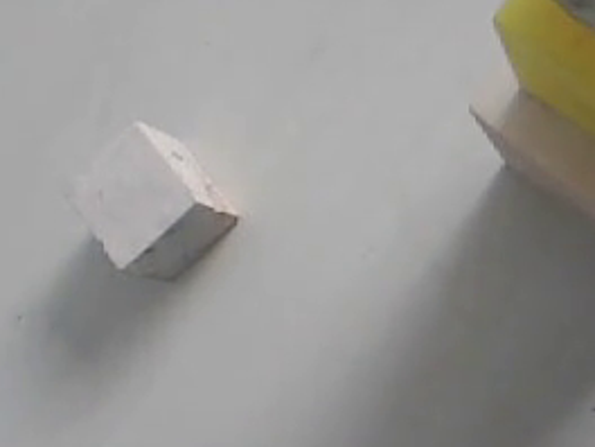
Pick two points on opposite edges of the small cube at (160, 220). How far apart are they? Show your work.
Actual size: about 5.3 cm
Endpoints: (105, 148), (193, 262)
Apparent size = sqrt((193 - 105)^2 + (262 - 148)^2) = 144 px
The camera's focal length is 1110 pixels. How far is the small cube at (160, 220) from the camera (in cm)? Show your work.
Distance from the camera = focal length * actual size / apparent size = 1110 * 5.3 / 144 = 40.9 cm
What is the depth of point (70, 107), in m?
0.45
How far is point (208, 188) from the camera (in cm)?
41.8
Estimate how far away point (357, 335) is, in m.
0.41
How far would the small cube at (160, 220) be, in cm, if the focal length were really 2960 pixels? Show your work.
Distance from the camera = focal length * actual size / apparent size = 2960 * 5.3 / 144 = 108.9 cm
